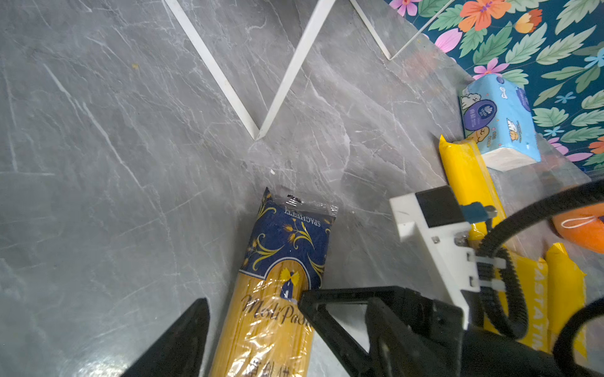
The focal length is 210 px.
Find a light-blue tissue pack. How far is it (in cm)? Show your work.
Pixel: (495, 109)
Edges: (487, 74), (507, 169)
Apparent size = sqrt((507 - 487)^2 + (169 - 74)^2) = 97 px
Physical size ≈ 16.0 cm
Distance = focal length * physical size / apparent size = 210 * 16.0 / 97 = 34.6 cm
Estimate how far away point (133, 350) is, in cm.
15.3
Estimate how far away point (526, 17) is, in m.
0.385
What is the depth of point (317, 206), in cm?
23.5
